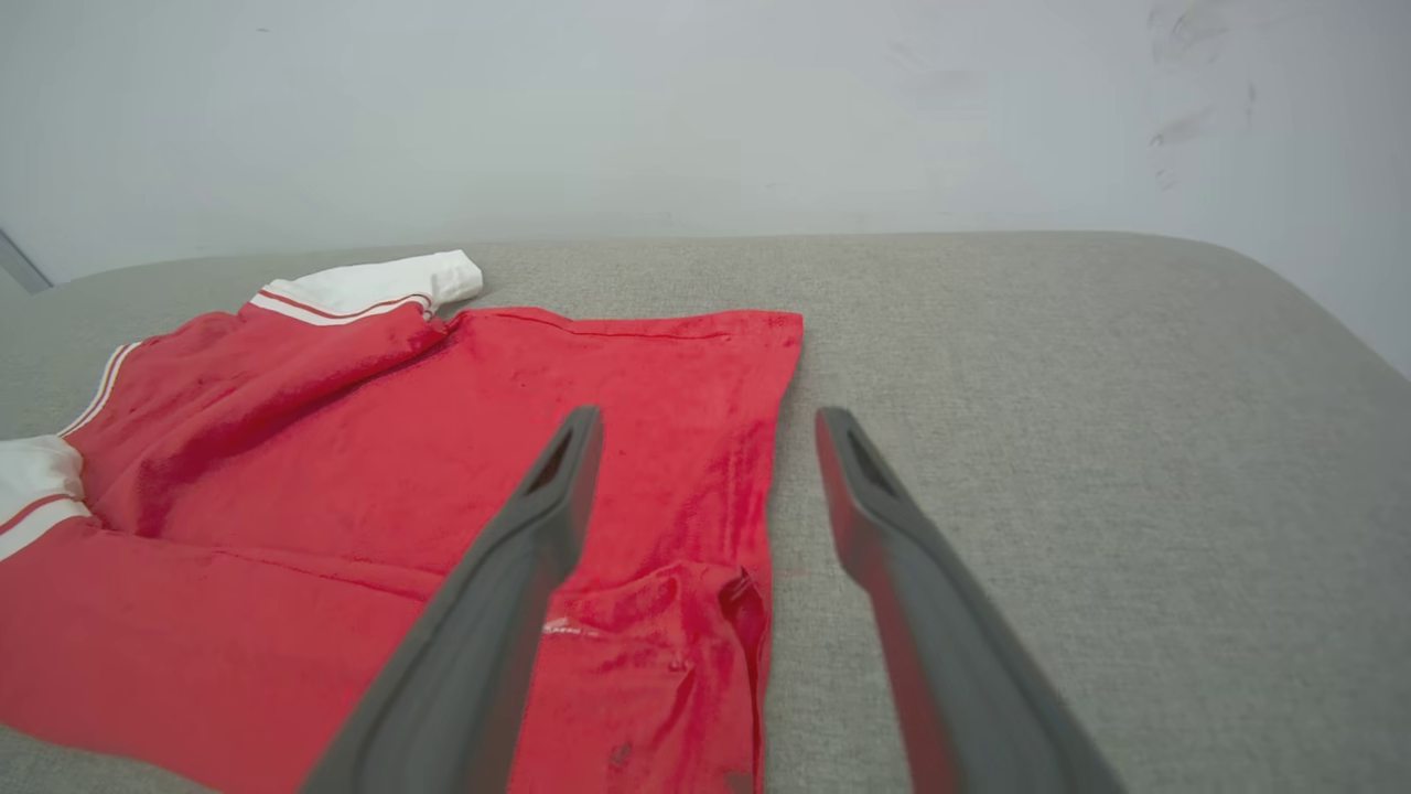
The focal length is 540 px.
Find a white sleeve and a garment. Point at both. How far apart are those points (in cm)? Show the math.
White sleeve: pixel (335, 296), depth ≈ 36.9 cm
Garment: pixel (305, 439), depth ≈ 26.5 cm
Gap across the image ≈ 10.6 cm
Depth gap = 36.9 − 26.5 = 10.4 cm
Distance = √(gap across the image² + depth gap²) = √(10.6² + 10.4²) = 14.8 cm
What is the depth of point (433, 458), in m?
0.25
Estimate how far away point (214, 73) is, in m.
0.54
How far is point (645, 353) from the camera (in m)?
0.29
